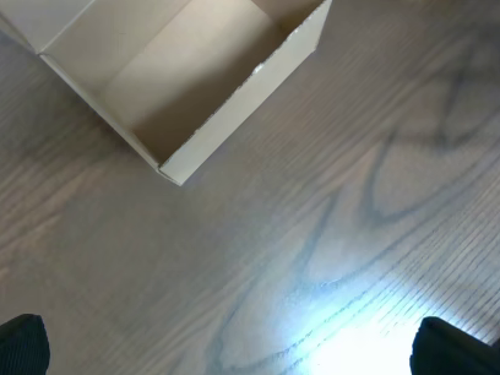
Operator: how far in front of the tool tip is the box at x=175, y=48, along the approach
A rough figure will do. Don't use digits.
Robot: Thirty-six centimetres
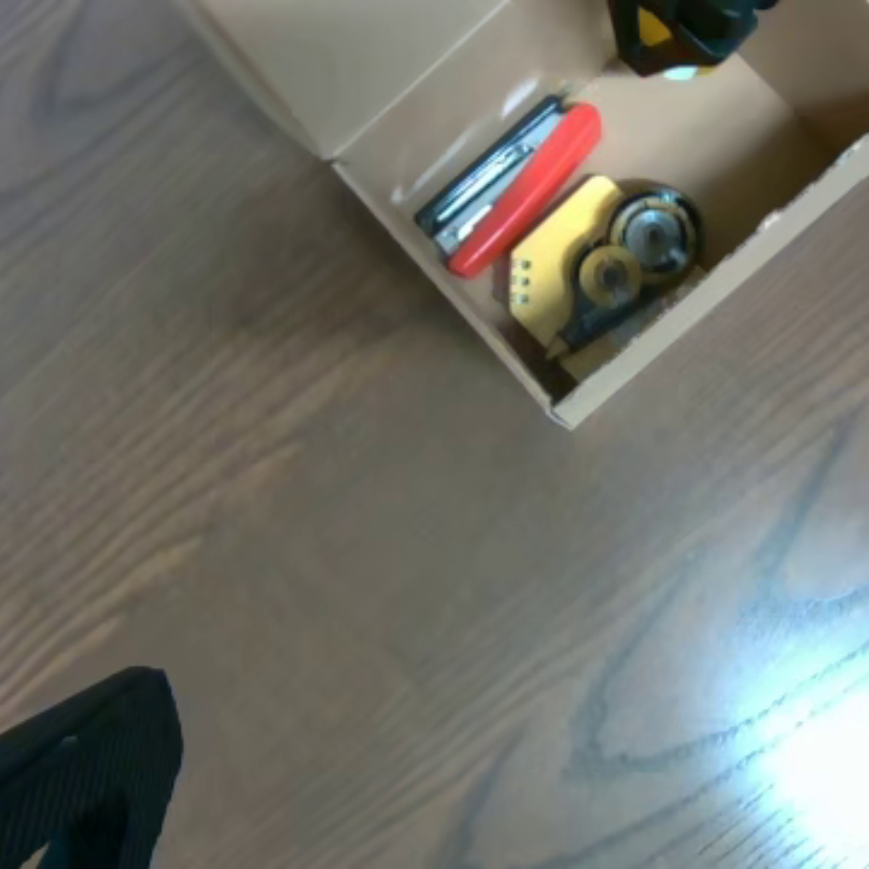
Operator: how far in front of the tool tip is the box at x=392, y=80, along the approach
A rough figure will do. Don't use digits.
Robot: Twenty-seven centimetres
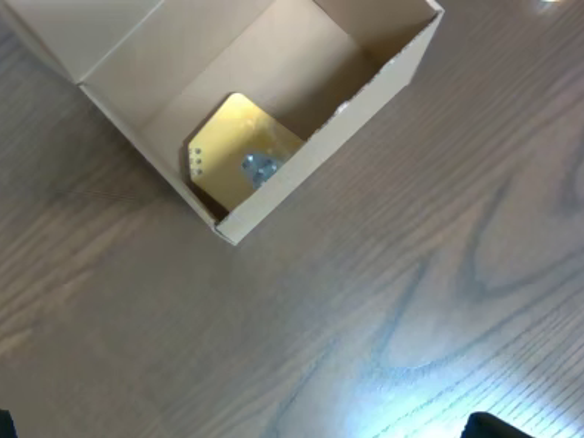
Operator: how far in front of the tool tip is the box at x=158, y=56, along the approach
A rough figure will do. Don't use digits.
Robot: Thirty-one centimetres
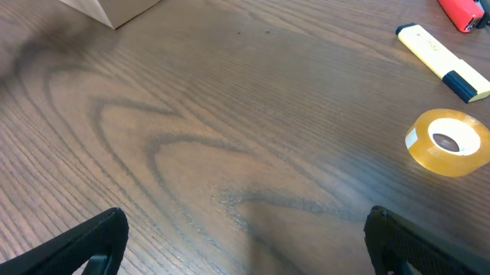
Operator: how far in front of the tool tip is the highlighter at x=463, y=79, along the approach
A rough figure will do. Don't use digits.
Robot: Sixteen centimetres
